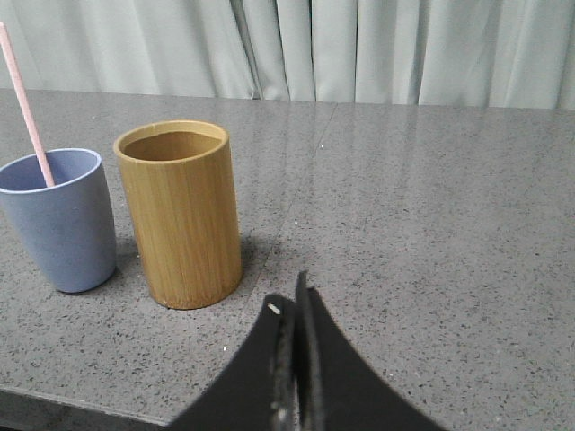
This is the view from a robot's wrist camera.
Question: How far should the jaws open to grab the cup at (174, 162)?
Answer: 7.5 cm

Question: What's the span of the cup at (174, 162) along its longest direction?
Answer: 15.0 cm

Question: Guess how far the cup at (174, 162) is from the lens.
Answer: 29.2 cm

